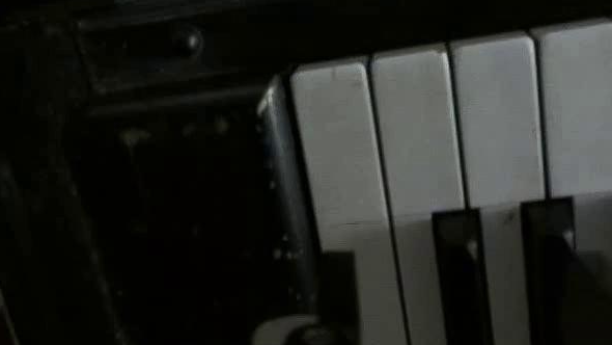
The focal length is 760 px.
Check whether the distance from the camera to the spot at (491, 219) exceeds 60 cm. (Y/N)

N

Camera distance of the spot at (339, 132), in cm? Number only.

22.3

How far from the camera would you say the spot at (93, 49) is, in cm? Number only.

24.2

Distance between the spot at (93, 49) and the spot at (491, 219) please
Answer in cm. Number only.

13.4

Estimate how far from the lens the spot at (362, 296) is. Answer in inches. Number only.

9.4

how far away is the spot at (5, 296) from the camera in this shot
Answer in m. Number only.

0.186

